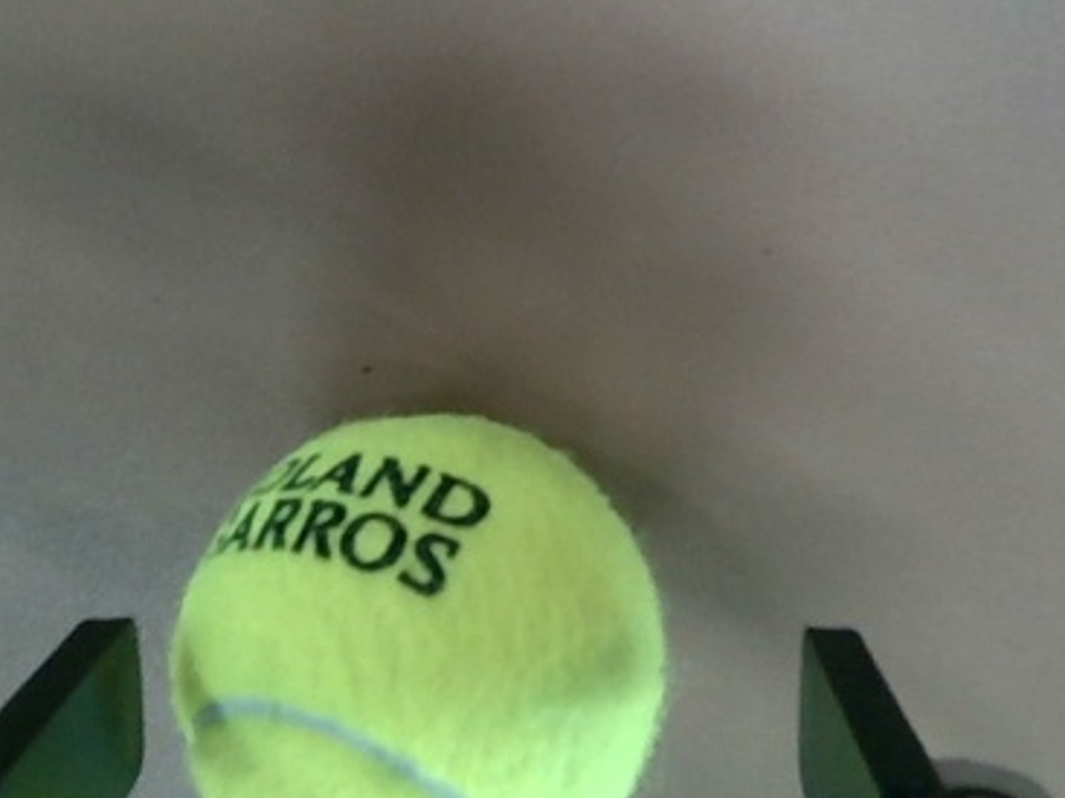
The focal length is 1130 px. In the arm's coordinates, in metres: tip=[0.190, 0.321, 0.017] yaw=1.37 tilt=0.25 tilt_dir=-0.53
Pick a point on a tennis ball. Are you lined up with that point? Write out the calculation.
Tennis ball: pixel (419, 660)
Spot straight below the gripper: (481, 654)
Offset right in the picture ≈ -0.002 m
Offset up in the picture ≈ 0.024 m
Picture right, in the arm's axes = (cos(yaw), sin(yaw)) = (cos(1.37), sin(1.37)) = (0.199, 0.980)
Picture up, in the arm's axes = (-sin(yaw), cos(yaw)) = (-0.980, 0.199)
Move = offset right · picture right + offset up · picture up = -0.002 · (0.199, 0.980) + 0.024 · (-0.980, 0.199) = (-0.024, 0.003) m
Goal = tip + move = (0.190, 0.321) + (-0.024, 0.003) = (0.166, 0.324) m
Length of the move = √((-0.024)² + 0.003²) = 0.024 m
Lined up (within 0.02 m)? 0.024 ≥ 0.02, so no
